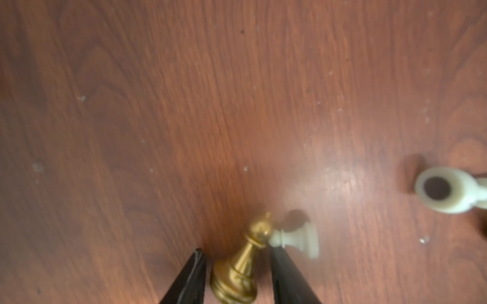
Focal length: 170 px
[request] Is the pawn located right or left of the gripper in the camera view?
A) right
B) left
[reply] A) right
[request] Tell me the move, in the camera's own directions (left/right, up/down, forward/back), that brings the pawn located at (295, 240) to where the bishop located at (242, 268) is.
A) 1.2 in to the right, 0.3 in down, 0.4 in back
B) 1.2 in to the left, 0.3 in down, 0.4 in back
[reply] B) 1.2 in to the left, 0.3 in down, 0.4 in back
